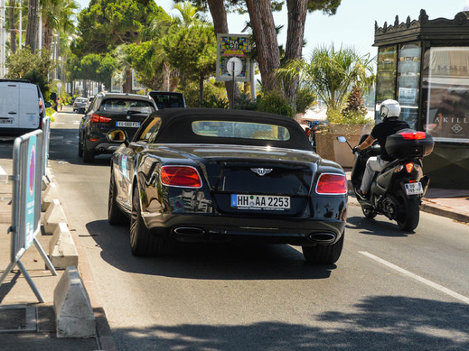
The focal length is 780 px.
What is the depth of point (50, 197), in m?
10.383
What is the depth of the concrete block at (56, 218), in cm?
843.0
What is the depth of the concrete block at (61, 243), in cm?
664.1
